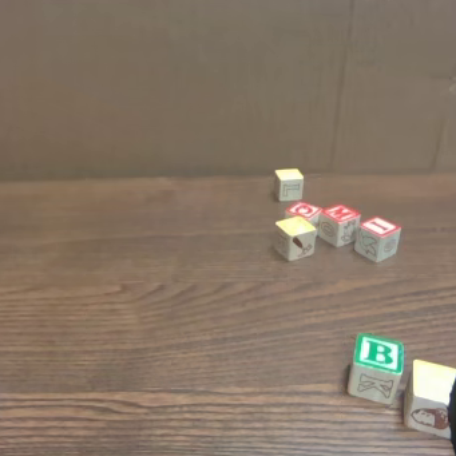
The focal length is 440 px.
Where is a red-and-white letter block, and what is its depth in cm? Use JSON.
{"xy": [379, 233], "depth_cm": 40.9}
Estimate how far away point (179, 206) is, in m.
0.533
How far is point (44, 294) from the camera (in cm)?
39.0
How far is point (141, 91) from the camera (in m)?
0.571
